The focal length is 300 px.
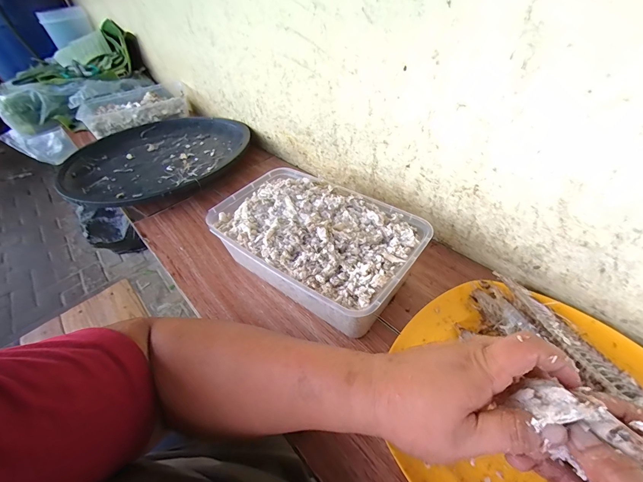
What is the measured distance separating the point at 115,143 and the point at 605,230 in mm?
885

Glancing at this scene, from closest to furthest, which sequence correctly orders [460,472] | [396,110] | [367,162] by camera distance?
[460,472] → [396,110] → [367,162]

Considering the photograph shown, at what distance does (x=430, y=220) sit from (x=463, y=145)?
0.404 ft

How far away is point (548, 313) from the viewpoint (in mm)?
301

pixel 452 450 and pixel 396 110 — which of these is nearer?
pixel 452 450

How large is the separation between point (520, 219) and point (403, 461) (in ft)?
0.881

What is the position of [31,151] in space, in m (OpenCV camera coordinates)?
(-1.014, -0.313, 1.061)

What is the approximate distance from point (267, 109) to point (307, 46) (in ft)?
0.627

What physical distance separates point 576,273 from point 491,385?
21.1cm

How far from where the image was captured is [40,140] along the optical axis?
1.020m

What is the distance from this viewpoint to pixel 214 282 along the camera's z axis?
0.416 m

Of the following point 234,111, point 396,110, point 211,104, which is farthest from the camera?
point 211,104

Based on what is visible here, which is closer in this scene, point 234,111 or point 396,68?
point 396,68

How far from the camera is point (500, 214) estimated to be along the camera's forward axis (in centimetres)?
34.8

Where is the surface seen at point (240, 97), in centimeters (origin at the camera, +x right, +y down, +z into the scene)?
(-17.3, -30.8, 64.9)

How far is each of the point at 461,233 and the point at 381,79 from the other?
223 mm

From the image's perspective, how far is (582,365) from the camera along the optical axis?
10.46 inches

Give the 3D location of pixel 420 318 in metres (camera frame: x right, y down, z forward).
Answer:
(0.109, 0.085, 0.332)

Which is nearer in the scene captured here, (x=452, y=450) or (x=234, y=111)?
(x=452, y=450)

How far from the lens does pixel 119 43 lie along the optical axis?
37.59 inches

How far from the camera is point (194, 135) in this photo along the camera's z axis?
0.717 metres

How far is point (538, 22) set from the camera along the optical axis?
23.9 cm

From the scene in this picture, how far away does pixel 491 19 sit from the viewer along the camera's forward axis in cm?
26.1
